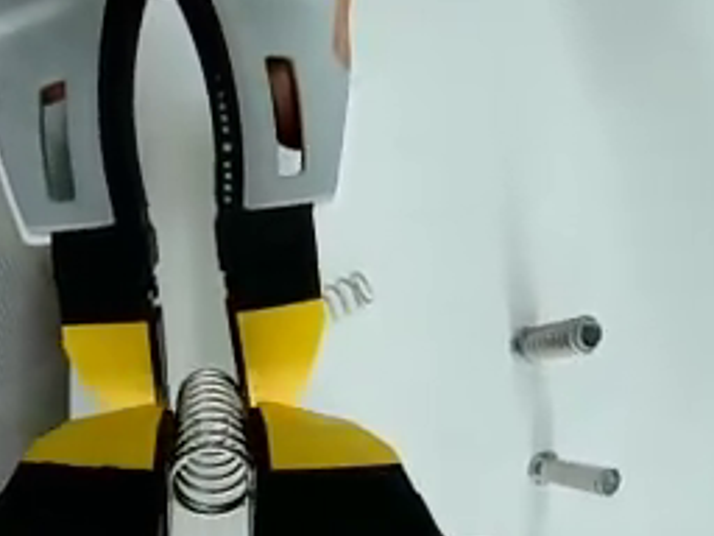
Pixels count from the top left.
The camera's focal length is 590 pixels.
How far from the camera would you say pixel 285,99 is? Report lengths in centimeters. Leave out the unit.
12.5

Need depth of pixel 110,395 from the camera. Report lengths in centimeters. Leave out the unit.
13.0

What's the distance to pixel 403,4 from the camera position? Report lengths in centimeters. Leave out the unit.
30.0

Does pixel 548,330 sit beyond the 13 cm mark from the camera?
yes

